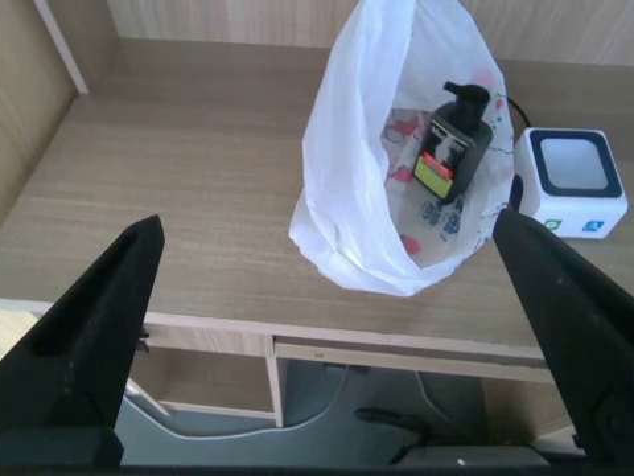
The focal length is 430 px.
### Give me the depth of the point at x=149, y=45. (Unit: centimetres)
66.3 cm

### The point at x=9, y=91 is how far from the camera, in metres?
0.485 m

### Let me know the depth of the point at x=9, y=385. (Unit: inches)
2.8 in

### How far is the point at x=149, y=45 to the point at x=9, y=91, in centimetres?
24.1 cm

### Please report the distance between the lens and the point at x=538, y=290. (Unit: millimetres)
111 mm

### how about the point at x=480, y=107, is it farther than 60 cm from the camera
no

